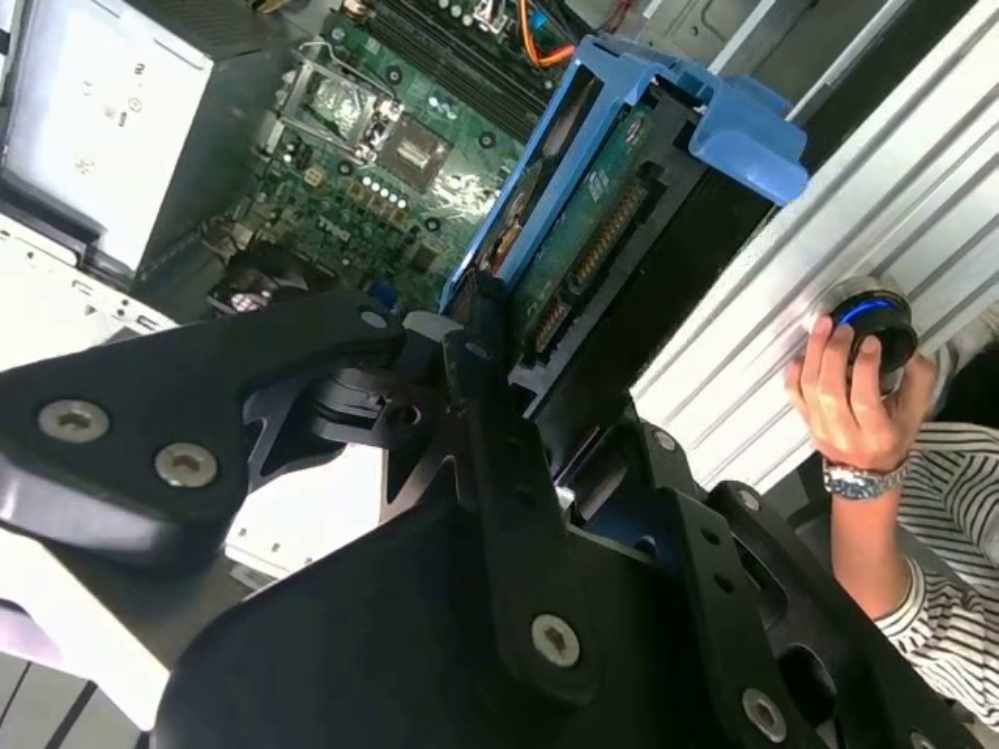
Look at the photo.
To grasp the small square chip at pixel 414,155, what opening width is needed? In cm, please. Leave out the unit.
4.0

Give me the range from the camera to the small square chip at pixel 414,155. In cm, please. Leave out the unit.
44.2

